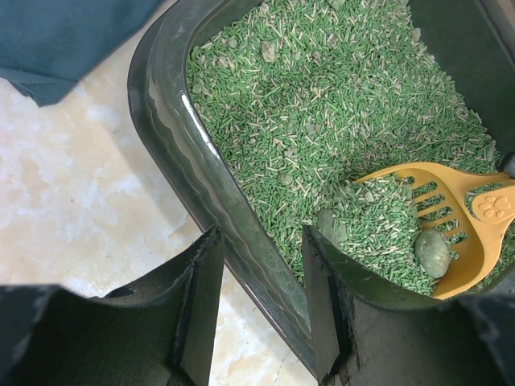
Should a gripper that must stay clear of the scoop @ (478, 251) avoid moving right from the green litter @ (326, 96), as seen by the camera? yes
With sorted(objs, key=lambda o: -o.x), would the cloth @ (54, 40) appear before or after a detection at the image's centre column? after
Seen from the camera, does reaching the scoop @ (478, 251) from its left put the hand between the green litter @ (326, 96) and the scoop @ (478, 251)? yes
